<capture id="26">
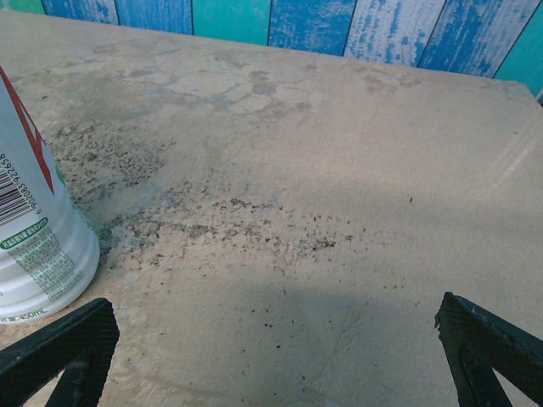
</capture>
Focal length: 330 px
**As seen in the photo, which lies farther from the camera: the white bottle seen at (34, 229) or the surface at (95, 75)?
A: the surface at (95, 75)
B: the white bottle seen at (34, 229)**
A

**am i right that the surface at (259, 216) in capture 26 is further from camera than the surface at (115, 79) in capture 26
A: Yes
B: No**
B

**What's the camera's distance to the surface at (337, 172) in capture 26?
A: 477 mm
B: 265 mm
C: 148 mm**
B

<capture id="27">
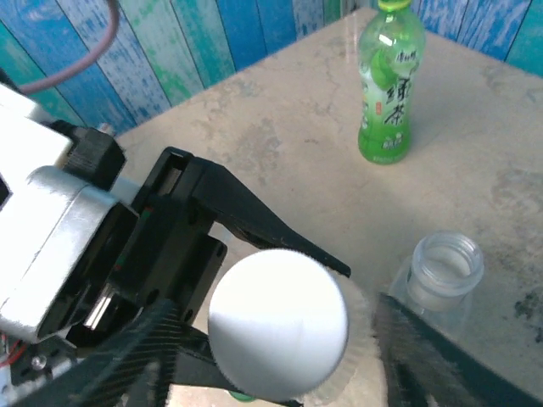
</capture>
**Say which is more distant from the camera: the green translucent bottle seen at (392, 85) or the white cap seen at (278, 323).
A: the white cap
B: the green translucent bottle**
B

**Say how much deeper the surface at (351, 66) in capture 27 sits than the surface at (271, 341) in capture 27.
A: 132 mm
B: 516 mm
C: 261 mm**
B

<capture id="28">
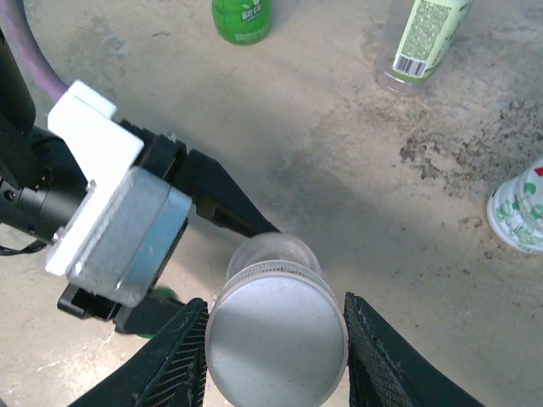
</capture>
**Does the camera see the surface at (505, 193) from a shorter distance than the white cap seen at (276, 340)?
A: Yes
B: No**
B

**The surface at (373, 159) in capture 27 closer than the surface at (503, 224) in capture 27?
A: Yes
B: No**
B

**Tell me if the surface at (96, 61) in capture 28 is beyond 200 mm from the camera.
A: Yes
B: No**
A

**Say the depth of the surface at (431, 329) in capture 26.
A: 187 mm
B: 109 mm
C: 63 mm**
A

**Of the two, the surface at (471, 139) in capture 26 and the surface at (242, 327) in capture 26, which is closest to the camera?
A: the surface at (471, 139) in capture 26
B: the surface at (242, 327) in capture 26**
B

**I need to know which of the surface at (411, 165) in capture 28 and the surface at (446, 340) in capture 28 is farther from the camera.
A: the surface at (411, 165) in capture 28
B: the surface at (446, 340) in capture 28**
A

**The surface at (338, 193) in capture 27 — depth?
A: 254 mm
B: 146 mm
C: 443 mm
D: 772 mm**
C

